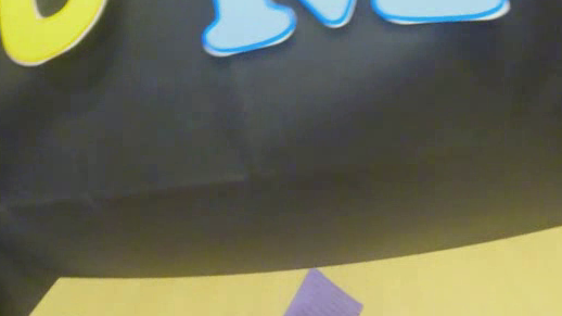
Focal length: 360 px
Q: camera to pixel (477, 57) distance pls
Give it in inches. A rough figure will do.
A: 14 inches.
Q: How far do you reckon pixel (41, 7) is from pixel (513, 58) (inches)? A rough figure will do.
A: 26 inches.
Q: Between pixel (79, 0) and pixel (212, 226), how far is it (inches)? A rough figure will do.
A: 17 inches.
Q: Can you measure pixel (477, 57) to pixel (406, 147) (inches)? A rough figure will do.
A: 6 inches.
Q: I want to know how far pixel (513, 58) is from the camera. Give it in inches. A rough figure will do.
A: 14 inches.
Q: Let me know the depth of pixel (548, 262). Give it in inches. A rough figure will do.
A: 15 inches.
